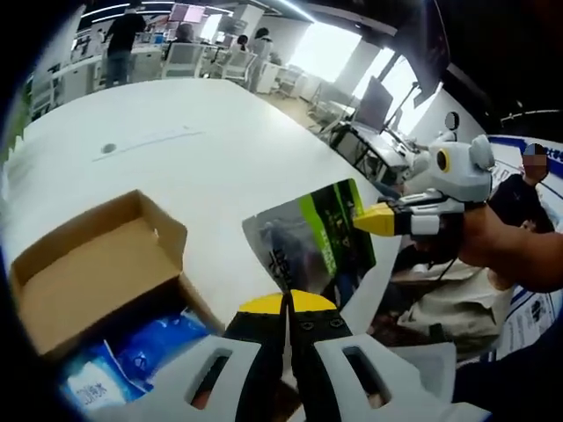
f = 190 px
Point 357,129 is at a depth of 0.68 meters.
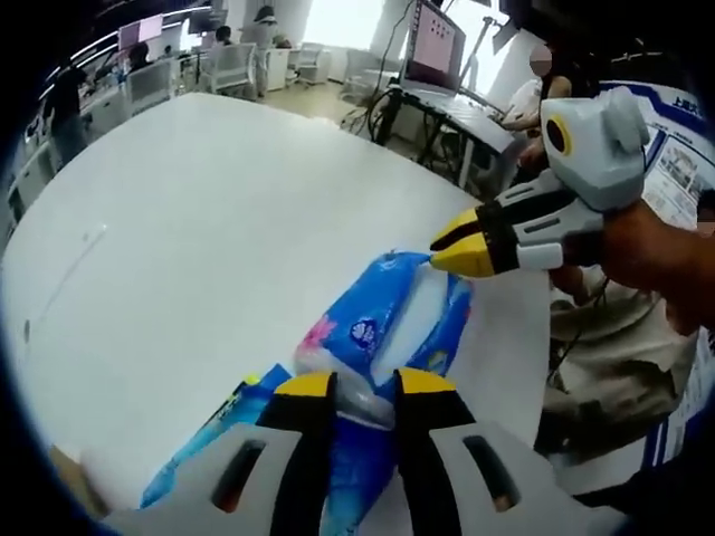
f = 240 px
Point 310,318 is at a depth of 0.19 meters.
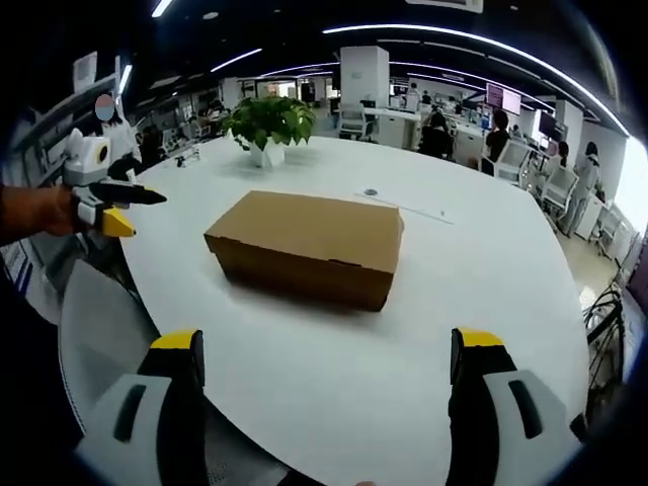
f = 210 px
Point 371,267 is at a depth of 0.25 meters.
